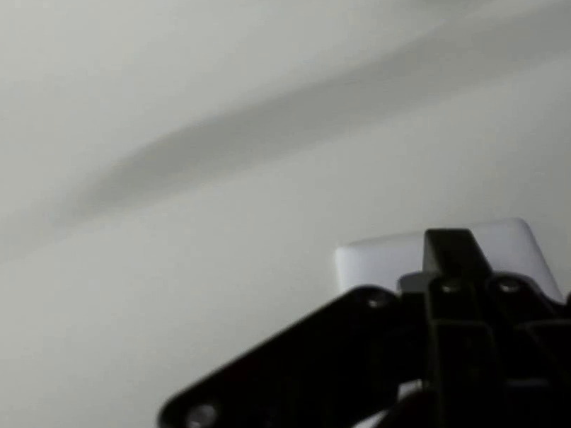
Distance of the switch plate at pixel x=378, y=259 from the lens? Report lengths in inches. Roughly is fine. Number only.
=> 7
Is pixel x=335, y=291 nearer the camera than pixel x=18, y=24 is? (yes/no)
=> yes
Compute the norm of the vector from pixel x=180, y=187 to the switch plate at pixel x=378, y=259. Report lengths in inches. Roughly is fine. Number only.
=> 4
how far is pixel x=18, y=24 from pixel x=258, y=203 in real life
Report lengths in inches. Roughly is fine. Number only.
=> 11
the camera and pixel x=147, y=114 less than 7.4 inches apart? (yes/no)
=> no
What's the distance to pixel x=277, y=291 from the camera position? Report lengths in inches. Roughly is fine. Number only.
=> 8
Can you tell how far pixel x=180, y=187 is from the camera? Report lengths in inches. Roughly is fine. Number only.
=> 10
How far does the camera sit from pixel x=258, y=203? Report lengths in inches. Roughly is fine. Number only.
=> 9
